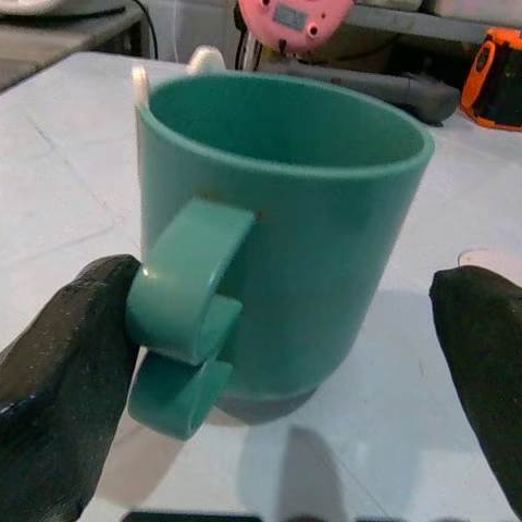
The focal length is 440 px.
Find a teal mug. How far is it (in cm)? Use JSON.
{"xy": [280, 179], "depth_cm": 8.8}
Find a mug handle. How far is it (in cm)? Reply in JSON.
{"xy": [177, 315], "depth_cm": 7.8}
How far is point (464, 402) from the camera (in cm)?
8.8
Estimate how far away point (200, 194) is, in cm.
9.6
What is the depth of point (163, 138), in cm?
9.7
